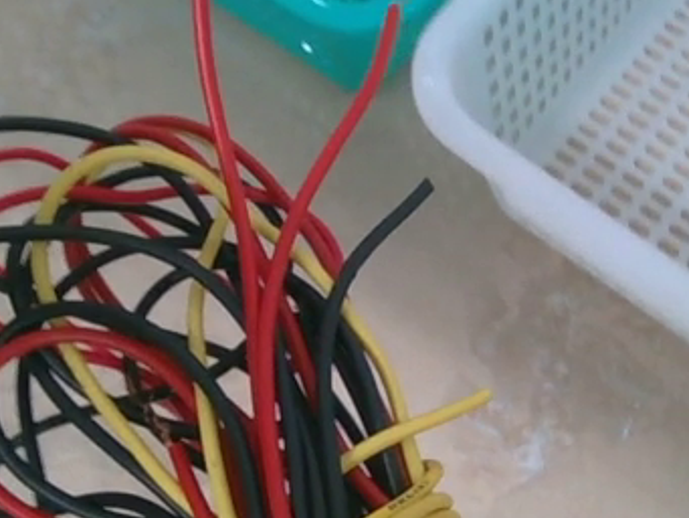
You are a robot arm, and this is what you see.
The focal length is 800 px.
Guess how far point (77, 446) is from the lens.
349 mm

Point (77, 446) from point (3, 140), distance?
166 mm

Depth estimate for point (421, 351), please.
356 mm

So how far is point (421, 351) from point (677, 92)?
182 mm

